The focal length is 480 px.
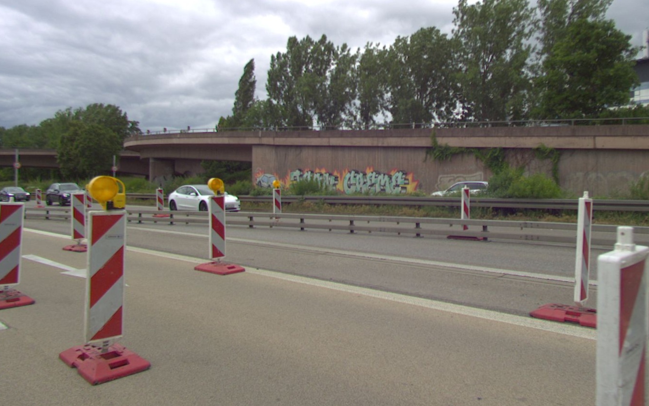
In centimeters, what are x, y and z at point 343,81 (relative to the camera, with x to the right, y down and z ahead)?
(234, -1434, 5784)

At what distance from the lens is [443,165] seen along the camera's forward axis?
3163cm

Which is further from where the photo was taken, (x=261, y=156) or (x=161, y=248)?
(x=261, y=156)

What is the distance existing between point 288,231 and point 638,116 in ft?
102

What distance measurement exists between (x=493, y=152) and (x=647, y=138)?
8190 mm

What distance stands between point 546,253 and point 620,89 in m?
29.6

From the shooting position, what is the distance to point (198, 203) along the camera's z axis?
23.6 metres

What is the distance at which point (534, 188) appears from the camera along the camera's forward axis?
50.4ft

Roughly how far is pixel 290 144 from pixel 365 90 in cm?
1551

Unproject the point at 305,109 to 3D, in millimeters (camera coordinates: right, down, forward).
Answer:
(-2294, -11480, 60653)

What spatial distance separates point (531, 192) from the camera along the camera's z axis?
1529 cm

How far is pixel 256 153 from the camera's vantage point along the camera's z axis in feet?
152

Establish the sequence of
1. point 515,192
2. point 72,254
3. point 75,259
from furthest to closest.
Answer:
point 515,192 → point 72,254 → point 75,259

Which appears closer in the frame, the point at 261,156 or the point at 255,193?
the point at 255,193

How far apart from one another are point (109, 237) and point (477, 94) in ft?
122

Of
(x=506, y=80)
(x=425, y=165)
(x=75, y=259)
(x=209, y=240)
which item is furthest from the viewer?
(x=506, y=80)

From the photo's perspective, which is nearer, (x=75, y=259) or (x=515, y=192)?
(x=75, y=259)

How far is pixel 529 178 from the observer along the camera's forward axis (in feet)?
51.2

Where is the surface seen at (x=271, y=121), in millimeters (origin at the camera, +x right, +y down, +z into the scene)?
(-7351, -11102, 67319)

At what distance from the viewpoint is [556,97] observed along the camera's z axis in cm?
3521

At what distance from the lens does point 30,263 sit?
987 centimetres

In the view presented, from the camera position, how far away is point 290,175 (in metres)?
42.6

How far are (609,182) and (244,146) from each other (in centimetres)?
3264
